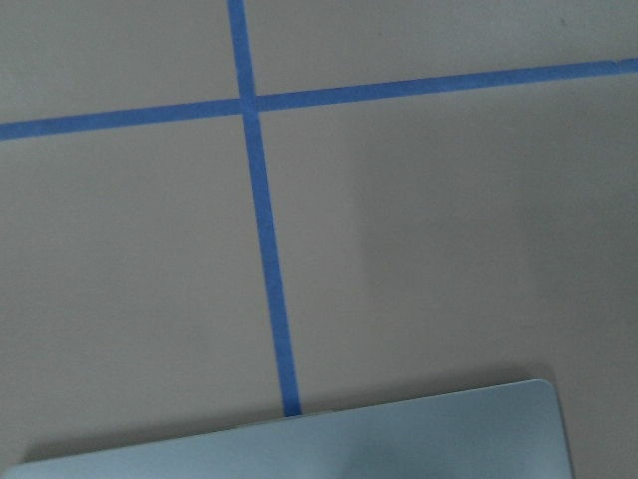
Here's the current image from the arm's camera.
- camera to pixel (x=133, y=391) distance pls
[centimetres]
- Depth: 26.1cm.
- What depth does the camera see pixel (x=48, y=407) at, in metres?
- Estimated at 0.257m.
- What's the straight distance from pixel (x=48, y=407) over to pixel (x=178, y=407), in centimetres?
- Best guess: 7.2cm.
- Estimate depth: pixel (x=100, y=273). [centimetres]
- 26.6cm from the camera.
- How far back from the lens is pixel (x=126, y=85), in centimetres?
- 27.7cm or so.
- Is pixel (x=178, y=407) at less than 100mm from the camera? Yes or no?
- no
